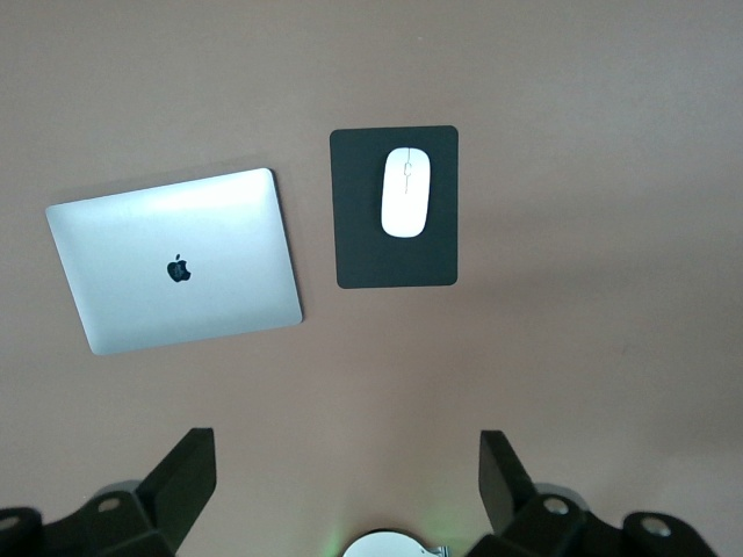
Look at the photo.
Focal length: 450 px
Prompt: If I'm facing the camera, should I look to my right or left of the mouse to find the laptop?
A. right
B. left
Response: A

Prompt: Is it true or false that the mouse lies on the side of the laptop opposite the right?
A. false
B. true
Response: A

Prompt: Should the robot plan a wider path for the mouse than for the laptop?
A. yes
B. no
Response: B

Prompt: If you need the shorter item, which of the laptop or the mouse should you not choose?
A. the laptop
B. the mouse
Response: A

